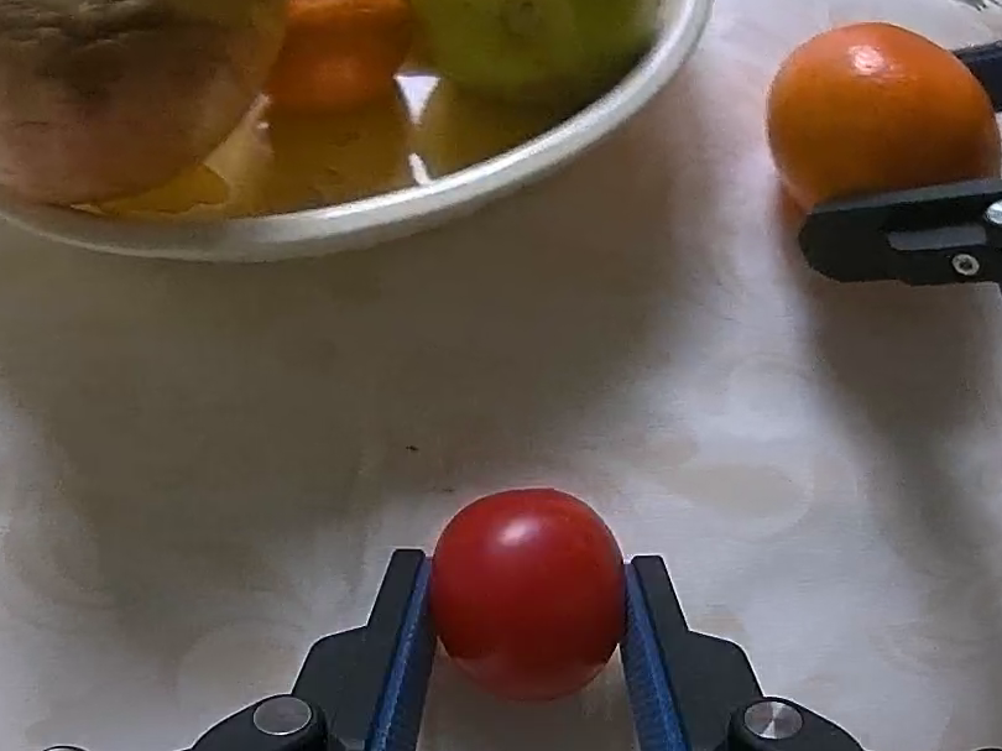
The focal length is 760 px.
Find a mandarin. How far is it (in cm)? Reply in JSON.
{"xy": [338, 26], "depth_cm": 14.1}
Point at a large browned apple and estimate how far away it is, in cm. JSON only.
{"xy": [103, 8], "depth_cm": 8.7}
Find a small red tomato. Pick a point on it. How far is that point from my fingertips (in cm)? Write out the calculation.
Where the fingertips would meet: at (529, 580), depth ≈ 13.1 cm
Small red tomato: at (530, 609), depth ≈ 10.4 cm
Ahead = object depth - fingertip depth = 10.4 - 13.1 = -2.7 cm
Right of the fingertips ≈ 0.0 cm
Down from the fingertips ≈ -0.3 cm
Straight-line distance = sqrt(ahead^2 + right^2 + down^2) = sqrt((-2.7)^2 + 0.0^2 + (-0.3)^2) = 2.7 cm
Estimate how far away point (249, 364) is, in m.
0.14
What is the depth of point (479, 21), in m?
0.14
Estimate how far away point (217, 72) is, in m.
0.10
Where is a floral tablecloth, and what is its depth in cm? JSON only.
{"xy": [41, 515], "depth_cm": 12.7}
